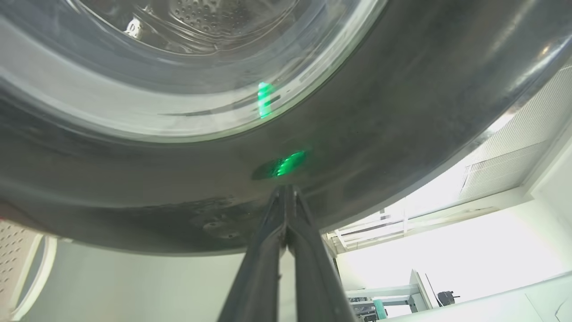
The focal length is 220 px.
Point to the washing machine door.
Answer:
(379, 112)

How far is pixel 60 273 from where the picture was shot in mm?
367

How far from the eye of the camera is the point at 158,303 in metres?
0.523

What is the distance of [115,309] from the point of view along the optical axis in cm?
42.9

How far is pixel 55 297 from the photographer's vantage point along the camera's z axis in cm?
34.6

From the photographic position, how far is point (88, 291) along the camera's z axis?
1.298 feet

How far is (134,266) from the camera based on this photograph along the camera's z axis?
50.5 cm

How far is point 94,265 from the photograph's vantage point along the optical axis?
0.425 meters
